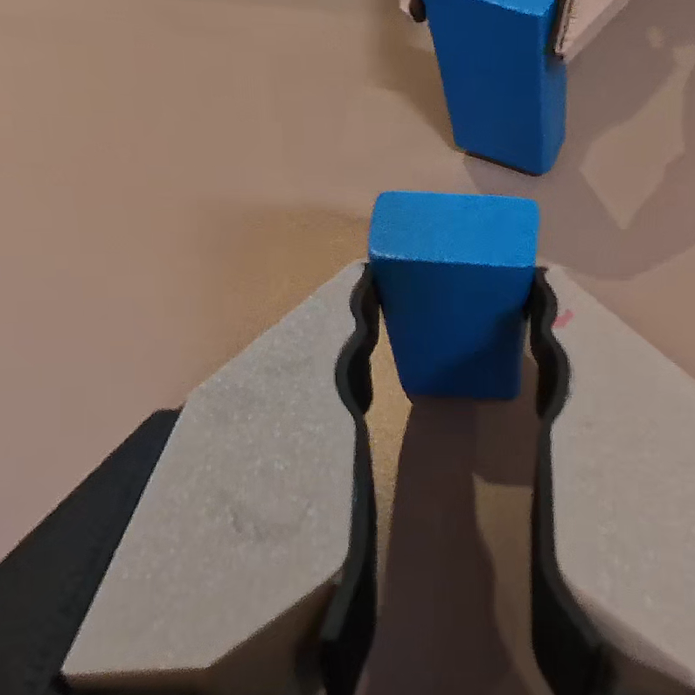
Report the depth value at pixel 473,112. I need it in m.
The depth of pixel 473,112 is 0.178 metres.
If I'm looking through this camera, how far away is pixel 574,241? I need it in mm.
From the viewpoint of this photo, pixel 574,241 is 184 millimetres away.
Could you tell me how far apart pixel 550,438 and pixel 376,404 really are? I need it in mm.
Between pixel 550,438 and pixel 376,404, the distance is 92 millimetres.
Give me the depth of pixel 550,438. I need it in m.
Pixel 550,438 lies at roughly 0.088 metres from the camera.
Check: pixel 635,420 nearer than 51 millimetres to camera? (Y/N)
N
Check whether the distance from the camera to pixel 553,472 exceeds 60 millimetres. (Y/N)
Y
